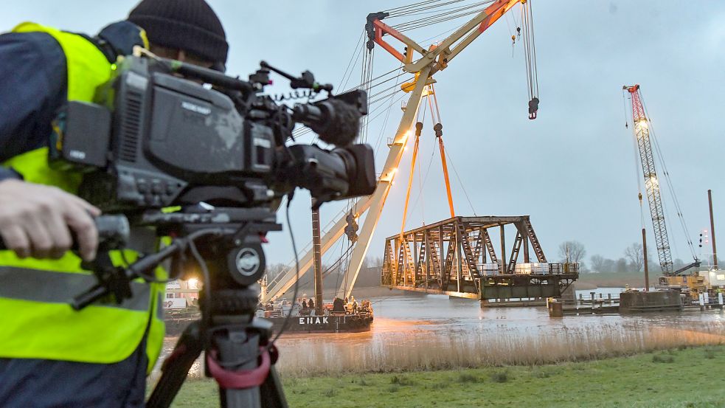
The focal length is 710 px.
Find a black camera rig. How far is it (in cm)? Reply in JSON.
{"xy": [206, 140], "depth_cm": 117.9}
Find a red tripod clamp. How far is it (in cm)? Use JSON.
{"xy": [243, 374], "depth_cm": 121.5}
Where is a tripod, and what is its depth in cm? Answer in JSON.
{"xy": [217, 302], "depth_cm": 123.4}
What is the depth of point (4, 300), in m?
1.110
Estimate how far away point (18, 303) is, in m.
1.113
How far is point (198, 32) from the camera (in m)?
1.378
